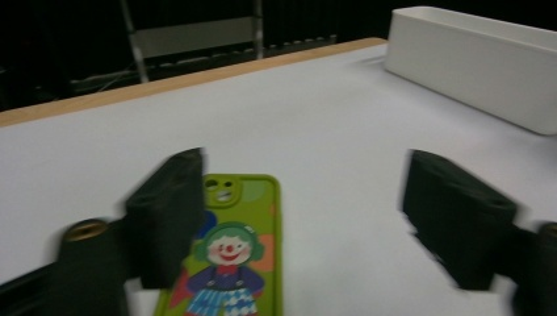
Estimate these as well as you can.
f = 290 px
[request] Compare the depth of the point at 189,191 and the point at 484,169. Which is farther? Tell me briefly.
[reply] the point at 484,169
[request] Compare the depth of the point at 143,154 and the point at 375,28. Which is farther? Tell me briefly.
[reply] the point at 375,28
[request] Compare the depth of the point at 502,267 and the point at 281,100. Which is farther? Tell me briefly.
[reply] the point at 281,100
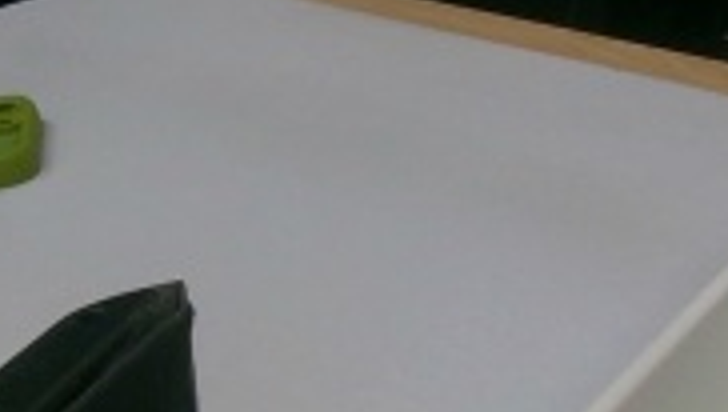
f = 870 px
[request] Compare the depth of the point at 494,350 and the point at 494,58. Which is farther? Tell me briefly.
[reply] the point at 494,58
[request] Compare the depth of the point at 62,14 and the point at 122,162. Which is farther? Tell me briefly.
[reply] the point at 62,14
[request] Compare the depth of the point at 182,334 and the point at 26,110. Which is farther? Tell me briefly.
[reply] the point at 26,110
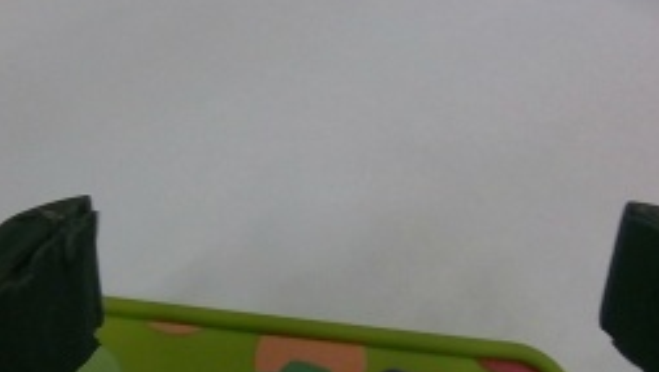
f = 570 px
[request] Compare the depth of the point at 394,266 and the point at 165,113. Which is farther? Tell me briefly.
[reply] the point at 165,113
[request] Compare the depth of the point at 168,120 and the point at 134,24. Which is farther? Tell me briefly.
[reply] the point at 134,24
[request] Compare the depth of the point at 490,183 and the point at 272,63. Which is farther? Tell me briefly.
[reply] the point at 272,63
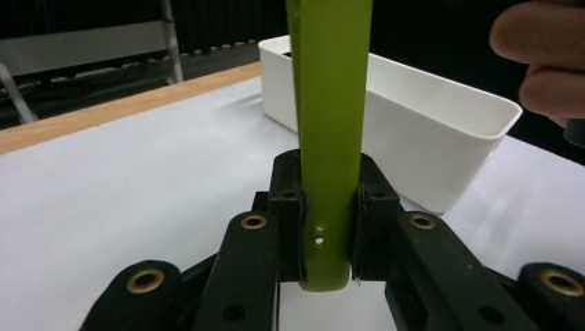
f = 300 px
[request] Compare the depth of the point at 304,262 and the point at 505,204. Which is farther? Tell me briefly.
[reply] the point at 505,204
[request] Compare the depth of the point at 308,175 and the point at 22,79. Which is farther? Tell me briefly.
[reply] the point at 22,79
[request] Compare the depth of the point at 396,111 and the point at 80,25. Which is farther? Tell me briefly.
[reply] the point at 80,25
